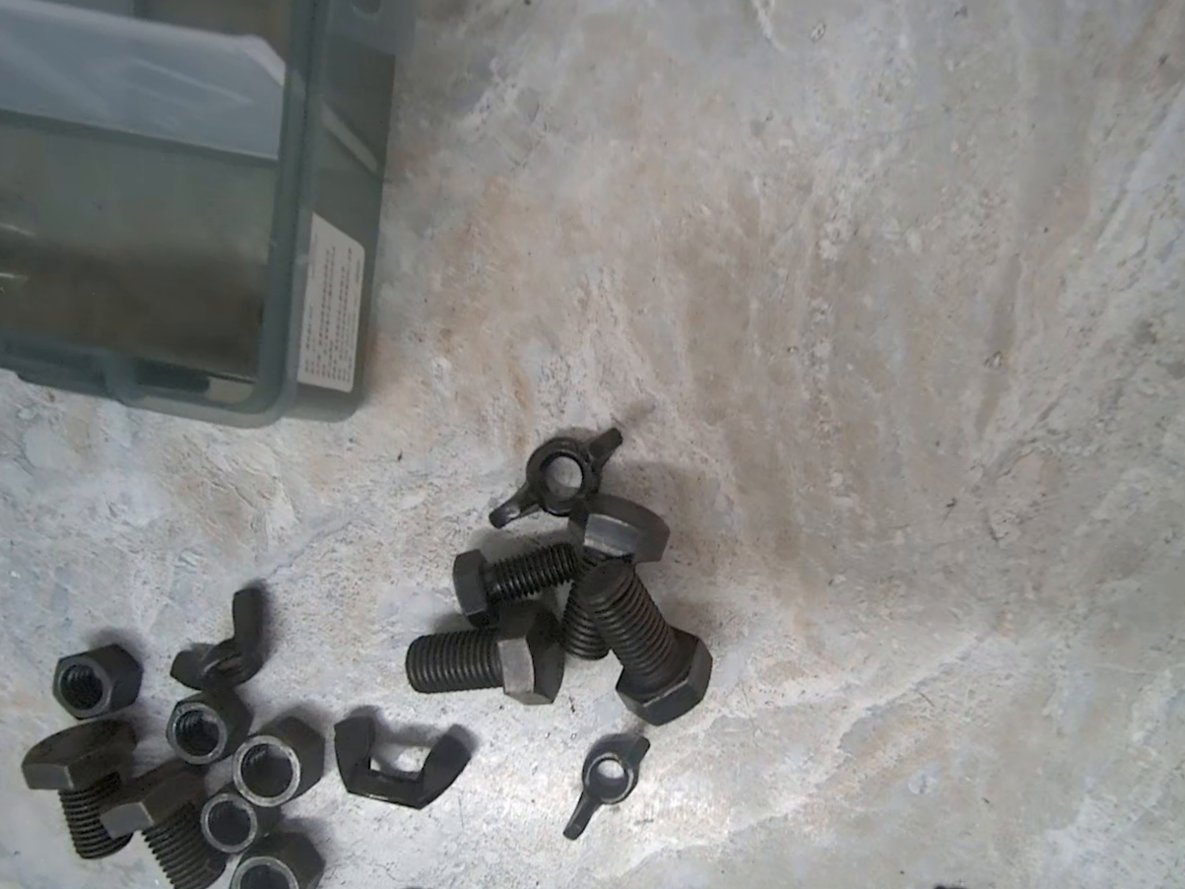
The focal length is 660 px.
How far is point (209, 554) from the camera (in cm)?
19.9
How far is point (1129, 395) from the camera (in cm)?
19.0
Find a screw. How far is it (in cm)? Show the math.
Pixel: (491, 583)
Endpoints: (457, 599), (562, 543)
Size in the image = √((562 - 457)² + (599 - 543)²) = 119 px
True size ≈ 3.2 cm
Distance = focal length × true size / size in the image = 660 × 3.2 / 119 = 17.7 cm
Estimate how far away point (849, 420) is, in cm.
19.2
